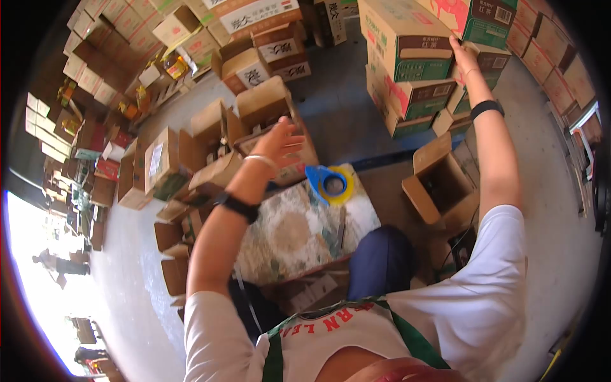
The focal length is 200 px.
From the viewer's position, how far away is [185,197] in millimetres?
692

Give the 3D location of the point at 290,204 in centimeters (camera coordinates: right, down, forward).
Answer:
(-6.9, 5.9, 70.9)

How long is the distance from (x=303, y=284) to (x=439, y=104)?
92.5cm

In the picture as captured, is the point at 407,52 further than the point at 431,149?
No

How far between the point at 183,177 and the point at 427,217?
83.8 cm

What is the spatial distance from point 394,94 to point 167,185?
88.0 centimetres

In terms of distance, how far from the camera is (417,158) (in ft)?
1.72

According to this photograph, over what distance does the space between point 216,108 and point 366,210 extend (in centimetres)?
63.8

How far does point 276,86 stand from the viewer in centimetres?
54.5

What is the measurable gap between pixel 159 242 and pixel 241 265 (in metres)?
0.40

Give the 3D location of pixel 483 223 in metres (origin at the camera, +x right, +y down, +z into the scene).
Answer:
(0.241, 0.050, 0.189)

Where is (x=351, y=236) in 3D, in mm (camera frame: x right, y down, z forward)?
(139, 162, 632)

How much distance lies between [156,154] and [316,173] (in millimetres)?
646

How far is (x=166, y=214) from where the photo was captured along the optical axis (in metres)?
0.70

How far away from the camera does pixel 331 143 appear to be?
845 millimetres

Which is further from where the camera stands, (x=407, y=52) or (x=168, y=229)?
(x=168, y=229)

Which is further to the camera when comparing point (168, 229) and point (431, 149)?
point (168, 229)

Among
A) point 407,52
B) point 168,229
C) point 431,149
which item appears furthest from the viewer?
point 168,229

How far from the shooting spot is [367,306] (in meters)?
0.27

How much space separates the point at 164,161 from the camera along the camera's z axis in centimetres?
57.4

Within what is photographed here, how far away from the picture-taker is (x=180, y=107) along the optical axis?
1.49 metres

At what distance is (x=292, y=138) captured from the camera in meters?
0.40

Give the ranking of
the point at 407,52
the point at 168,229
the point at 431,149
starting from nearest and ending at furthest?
the point at 407,52 → the point at 431,149 → the point at 168,229
